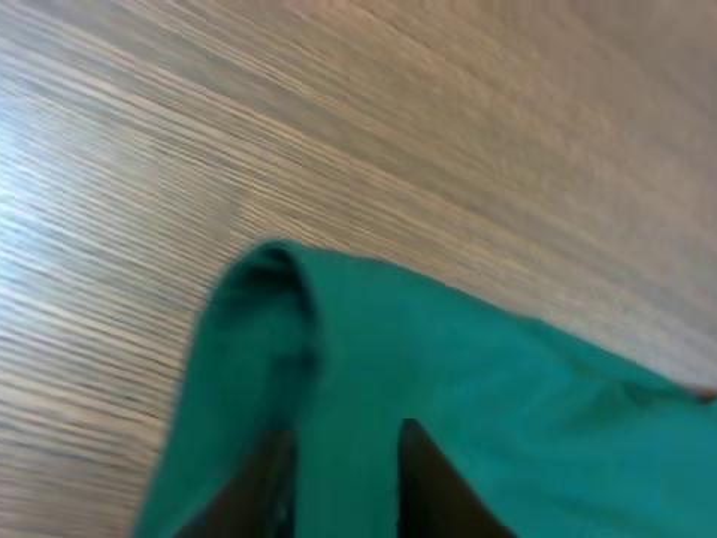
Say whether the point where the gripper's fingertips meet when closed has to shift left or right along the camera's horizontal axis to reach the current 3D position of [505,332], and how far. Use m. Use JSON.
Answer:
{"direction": "right", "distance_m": 0.068}

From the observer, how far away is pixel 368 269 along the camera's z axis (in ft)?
0.648

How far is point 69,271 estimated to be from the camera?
155mm

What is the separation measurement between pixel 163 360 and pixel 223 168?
0.073 meters

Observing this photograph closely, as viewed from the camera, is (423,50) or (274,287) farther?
(423,50)

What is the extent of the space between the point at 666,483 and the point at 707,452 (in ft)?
0.105

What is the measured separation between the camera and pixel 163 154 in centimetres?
17.2

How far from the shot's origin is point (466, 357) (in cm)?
20.7

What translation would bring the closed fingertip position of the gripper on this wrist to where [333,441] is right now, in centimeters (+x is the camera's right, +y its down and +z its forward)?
(-0.7, 3.0, 8.5)

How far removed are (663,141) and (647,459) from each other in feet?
0.606

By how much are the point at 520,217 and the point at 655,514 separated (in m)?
0.168

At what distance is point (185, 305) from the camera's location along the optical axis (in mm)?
169

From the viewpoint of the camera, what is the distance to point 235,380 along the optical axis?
0.567ft

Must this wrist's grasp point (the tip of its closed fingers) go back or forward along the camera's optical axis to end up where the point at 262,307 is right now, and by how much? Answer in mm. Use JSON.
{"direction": "forward", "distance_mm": 86}

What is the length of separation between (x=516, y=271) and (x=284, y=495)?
7.18 inches

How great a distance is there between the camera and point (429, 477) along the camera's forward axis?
0.069 metres

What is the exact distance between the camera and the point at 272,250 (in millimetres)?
183

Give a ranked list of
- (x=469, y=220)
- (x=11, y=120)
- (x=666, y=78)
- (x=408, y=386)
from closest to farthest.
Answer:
(x=11, y=120), (x=408, y=386), (x=469, y=220), (x=666, y=78)

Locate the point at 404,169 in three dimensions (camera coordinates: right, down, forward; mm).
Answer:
(20, -44, 214)

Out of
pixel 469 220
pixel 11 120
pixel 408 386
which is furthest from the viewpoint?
pixel 469 220

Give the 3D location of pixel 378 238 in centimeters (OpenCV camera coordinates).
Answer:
(0.8, -1.3, 20.5)

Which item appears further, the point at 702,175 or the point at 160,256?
the point at 702,175

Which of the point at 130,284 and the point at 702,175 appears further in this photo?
the point at 702,175

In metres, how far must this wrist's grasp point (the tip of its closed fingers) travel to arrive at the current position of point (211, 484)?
0.093

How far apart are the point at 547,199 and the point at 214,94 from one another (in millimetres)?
167

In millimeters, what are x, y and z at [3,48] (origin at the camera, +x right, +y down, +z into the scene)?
(-116, -72, 155)

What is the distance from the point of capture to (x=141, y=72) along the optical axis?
0.566ft
